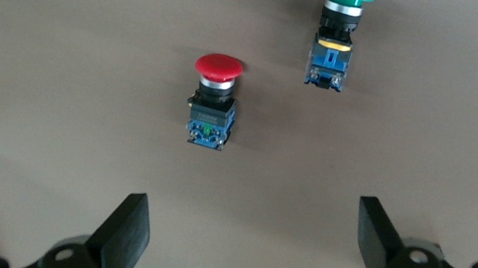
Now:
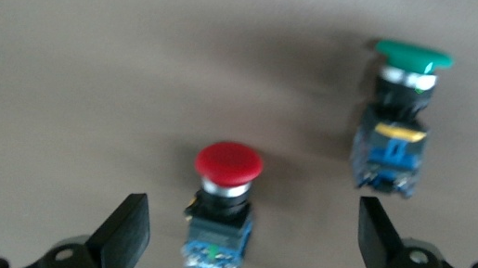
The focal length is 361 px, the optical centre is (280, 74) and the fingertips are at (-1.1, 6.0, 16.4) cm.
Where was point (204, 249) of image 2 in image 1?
[201, 127]
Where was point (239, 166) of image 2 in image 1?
[226, 69]
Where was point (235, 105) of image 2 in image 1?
[224, 26]
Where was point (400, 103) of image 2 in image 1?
[335, 25]
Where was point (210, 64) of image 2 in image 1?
out of view
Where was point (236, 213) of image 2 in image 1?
[224, 102]
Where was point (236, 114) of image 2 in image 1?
[224, 33]
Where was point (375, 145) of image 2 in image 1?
[317, 53]
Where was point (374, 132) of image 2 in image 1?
[317, 44]
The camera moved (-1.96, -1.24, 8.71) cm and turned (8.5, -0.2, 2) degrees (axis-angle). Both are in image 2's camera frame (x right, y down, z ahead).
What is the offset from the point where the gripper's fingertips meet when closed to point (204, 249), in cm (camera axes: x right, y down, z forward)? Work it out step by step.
In image 1: (201, 127)
Lens distortion: small
Corrected for the turn = (201, 127) rotated by (-8.5, 0.2, -2) degrees = (203, 186)
Parallax in y = 186 - 249 = -63 px
Pixels from centre = 186 - 74 = 112 px
Depth = (focal length * move down - pixels from centre * move ahead) / parallax = (361 * (-1.24) - 112 * 8.71) / (-63) = (-447.64 - 975.52) / (-63) = -1423.16 / (-63) = 22.6 cm
Right of the camera: about -4.8 cm
Down from the camera: about 11.1 cm
From the fingertips = (right, down, depth) - fingertips = (-4.8, 11.1, 22.6) - (-1.1, 6.0, 16.4) = (-3.7, 5.1, 6.2) cm
Between the fingers? no
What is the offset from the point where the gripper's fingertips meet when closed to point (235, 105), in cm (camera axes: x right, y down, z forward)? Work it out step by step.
In image 1: (224, 26)
Lens distortion: small
Corrected for the turn = (224, 26) rotated by (-8.5, 0.2, -2) degrees = (225, 82)
Parallax in y = 82 - 105 = -23 px
Pixels from centre = 82 - 74 = 8 px
Depth = (focal length * move down - pixels from centre * move ahead) / parallax = (361 * (-1.24) - 8 * 8.71) / (-23) = (-447.64 - 69.68) / (-23) = -517.32 / (-23) = 22.5 cm
Right of the camera = (x - centre x) * depth / focal length = (235 - 280) * 22.5 / 361 = -2.8 cm
Down from the camera = (y - centre y) * depth / focal length = (105 - 74) * 22.5 / 361 = 1.9 cm
From the fingertips = (right, down, depth) - fingertips = (-2.8, 1.9, 22.5) - (-1.1, 6.0, 16.4) = (-1.7, -4.1, 6.1) cm
Between the fingers? no
